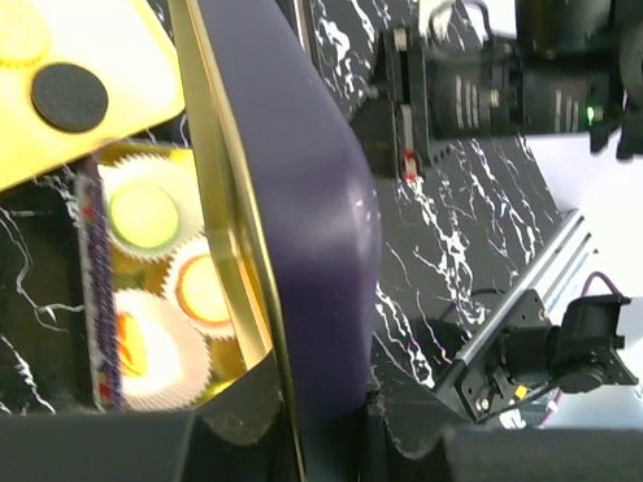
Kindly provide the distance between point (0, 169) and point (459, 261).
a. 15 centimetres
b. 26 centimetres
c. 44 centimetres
c
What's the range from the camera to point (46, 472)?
3 centimetres
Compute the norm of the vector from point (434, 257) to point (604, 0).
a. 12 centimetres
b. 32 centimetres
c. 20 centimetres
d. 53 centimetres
b
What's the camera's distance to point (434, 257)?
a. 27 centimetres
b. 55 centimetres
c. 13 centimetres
b
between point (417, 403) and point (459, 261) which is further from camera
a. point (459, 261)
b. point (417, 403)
a
